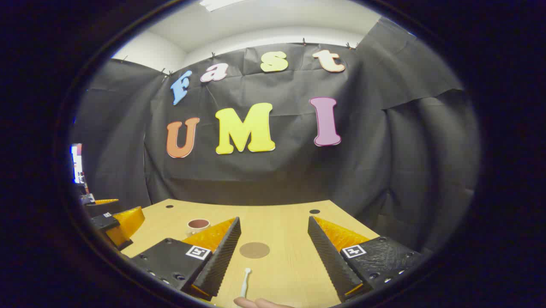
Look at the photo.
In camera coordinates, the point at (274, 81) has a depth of 0.816 meters.
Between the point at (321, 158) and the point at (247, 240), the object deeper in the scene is the point at (321, 158).
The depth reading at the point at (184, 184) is 0.792 meters.
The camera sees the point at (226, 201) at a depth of 0.771 meters.
